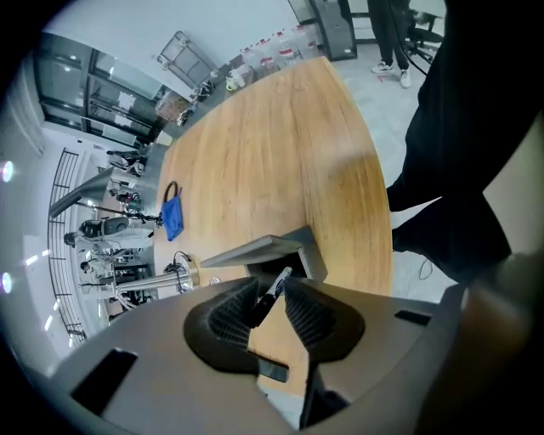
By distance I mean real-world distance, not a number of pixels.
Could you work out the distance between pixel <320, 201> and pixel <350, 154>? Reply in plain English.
Between pixel <320, 201> and pixel <350, 154>, the distance is 10.5 cm.
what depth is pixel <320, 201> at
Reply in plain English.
The scene depth at pixel <320, 201> is 21.6 cm.
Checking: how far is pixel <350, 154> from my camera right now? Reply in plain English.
Relative to the camera, pixel <350, 154> sits at a depth of 19.7 cm.
